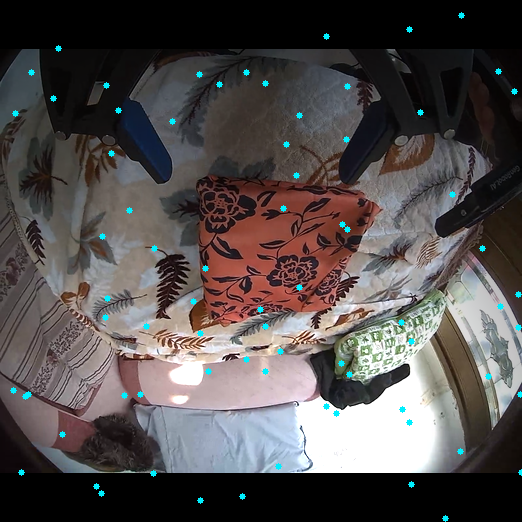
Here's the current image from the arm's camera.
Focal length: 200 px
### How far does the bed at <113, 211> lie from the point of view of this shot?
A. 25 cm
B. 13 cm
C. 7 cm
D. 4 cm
A

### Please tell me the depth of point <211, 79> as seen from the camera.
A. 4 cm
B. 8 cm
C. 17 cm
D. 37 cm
C

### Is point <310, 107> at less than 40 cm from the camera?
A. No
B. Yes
B

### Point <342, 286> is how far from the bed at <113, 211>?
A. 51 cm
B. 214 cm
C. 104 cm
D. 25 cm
A

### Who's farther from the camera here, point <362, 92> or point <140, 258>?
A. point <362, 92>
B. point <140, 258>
B

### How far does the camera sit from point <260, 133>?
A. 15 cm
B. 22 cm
B

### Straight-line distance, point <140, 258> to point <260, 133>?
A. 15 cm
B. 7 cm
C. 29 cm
C

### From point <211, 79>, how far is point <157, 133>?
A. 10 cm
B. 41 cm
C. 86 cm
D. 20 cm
A

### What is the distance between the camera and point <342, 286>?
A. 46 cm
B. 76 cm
A

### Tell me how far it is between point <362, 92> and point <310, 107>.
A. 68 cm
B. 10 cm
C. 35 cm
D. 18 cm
B

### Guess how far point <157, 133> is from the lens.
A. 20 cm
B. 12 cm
A

